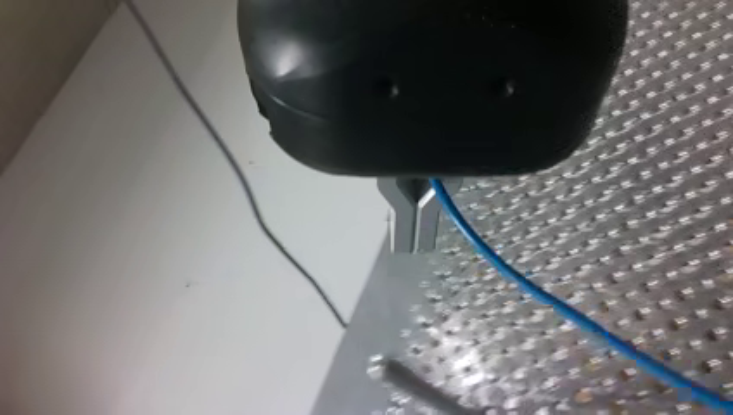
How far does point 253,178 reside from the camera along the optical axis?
4.928ft

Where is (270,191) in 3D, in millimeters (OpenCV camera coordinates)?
(-282, -91, 1453)

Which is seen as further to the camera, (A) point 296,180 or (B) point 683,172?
(A) point 296,180

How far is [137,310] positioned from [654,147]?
1.38 metres

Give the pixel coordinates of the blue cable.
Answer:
(521, 280)

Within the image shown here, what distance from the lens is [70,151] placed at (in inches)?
76.13

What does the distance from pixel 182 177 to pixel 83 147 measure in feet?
1.82

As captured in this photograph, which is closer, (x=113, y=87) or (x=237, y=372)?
(x=237, y=372)

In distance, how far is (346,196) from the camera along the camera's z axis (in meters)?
1.33

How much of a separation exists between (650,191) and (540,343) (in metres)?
0.13

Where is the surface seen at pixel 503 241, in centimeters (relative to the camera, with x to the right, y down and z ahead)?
(9.7, 1.3, 38.7)

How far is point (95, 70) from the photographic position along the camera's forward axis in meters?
2.13

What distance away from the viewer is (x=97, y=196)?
5.714 feet

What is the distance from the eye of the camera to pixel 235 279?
4.423 feet

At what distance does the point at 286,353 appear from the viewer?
1195 mm

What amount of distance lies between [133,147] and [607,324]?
69.95 inches

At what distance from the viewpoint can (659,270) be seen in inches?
13.26

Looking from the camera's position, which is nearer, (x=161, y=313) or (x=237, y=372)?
(x=237, y=372)
